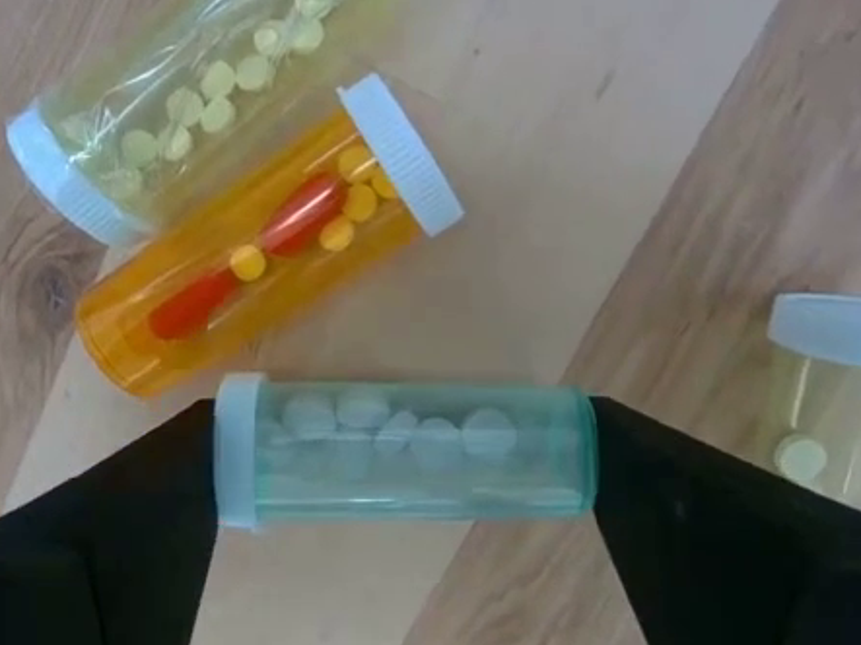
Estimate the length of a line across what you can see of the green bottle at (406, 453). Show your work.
Actual size ≈ 2.3 cm
Opposite edges: (406, 383), (406, 517)
Apparent size = 517 − 383 = 134 px
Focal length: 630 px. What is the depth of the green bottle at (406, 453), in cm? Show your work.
Depth = focal length × actual size / apparent size = 630 × 2.3 / 134 = 10.8 cm
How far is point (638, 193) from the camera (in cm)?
11.2
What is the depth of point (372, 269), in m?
0.117
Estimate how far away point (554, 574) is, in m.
0.127
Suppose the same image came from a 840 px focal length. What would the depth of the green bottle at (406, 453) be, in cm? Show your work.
Depth = focal length × actual size / apparent size = 840 × 2.3 / 134 = 14.4 cm
